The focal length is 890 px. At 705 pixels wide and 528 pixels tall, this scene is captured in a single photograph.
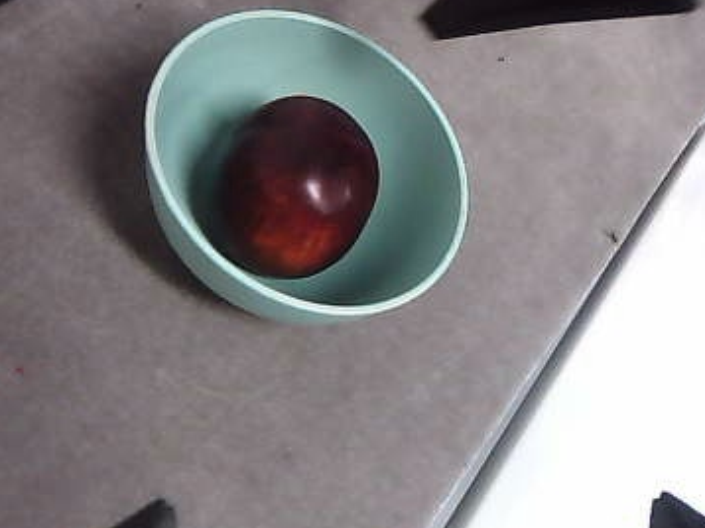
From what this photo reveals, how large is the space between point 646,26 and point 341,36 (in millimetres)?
252

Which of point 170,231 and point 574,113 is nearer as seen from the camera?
point 170,231

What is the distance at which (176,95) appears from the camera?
1.061 feet

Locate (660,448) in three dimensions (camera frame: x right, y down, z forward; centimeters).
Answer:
(14.2, 8.5, 40.1)

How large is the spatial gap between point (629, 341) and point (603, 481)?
2.86 inches

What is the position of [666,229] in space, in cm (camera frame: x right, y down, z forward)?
(16.4, -1.8, 45.9)

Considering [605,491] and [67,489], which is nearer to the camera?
[67,489]

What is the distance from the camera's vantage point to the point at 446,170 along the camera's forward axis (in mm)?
346

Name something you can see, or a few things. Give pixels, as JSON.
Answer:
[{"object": "bowl", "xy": [195, 219]}]

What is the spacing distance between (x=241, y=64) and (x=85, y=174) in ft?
0.233

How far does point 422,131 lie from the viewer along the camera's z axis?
355 mm

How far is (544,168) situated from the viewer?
441mm

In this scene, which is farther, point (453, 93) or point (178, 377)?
point (453, 93)

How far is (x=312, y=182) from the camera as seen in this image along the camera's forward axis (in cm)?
31.2

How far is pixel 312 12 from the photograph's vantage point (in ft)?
1.378

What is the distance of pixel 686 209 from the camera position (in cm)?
47.2

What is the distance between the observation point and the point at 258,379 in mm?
336

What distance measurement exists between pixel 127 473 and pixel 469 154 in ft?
0.710
